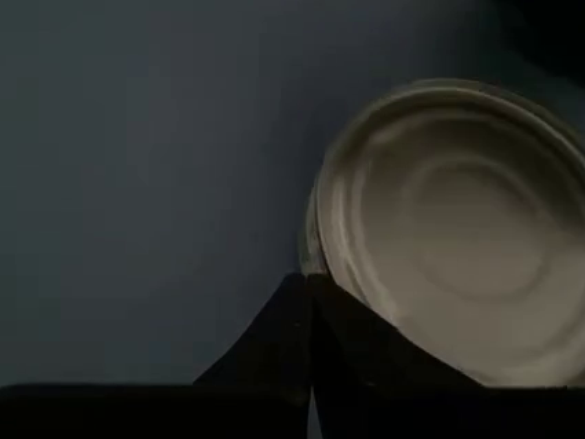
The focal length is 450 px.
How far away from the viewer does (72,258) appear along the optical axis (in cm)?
12.7

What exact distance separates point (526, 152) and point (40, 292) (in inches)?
5.86

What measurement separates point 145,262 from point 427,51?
0.436 feet

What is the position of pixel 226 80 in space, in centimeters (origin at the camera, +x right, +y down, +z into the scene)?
(-2.4, -4.9, 15.6)

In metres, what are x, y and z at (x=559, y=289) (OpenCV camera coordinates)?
(0.074, 0.019, 0.128)

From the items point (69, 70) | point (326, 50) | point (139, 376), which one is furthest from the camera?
point (326, 50)

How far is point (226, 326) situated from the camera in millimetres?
129

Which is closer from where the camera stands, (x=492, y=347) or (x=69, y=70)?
(x=492, y=347)

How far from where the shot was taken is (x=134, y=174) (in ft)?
0.46

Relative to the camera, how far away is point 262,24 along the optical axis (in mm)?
168

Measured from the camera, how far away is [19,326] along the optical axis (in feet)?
0.39

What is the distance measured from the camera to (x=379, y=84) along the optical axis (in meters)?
0.17

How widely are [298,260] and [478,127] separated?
0.07 m

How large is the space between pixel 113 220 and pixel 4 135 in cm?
4.6

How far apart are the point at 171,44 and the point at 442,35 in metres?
0.11

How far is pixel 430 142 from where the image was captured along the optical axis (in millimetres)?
137

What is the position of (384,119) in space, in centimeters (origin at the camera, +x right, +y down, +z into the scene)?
(2.7, -3.0, 13.4)

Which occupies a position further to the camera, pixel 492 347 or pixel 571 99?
pixel 571 99

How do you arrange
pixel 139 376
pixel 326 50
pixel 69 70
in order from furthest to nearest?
pixel 326 50 → pixel 69 70 → pixel 139 376

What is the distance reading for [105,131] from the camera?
0.14 metres

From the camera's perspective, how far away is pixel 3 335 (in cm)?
11.7

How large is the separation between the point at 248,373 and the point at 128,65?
129mm
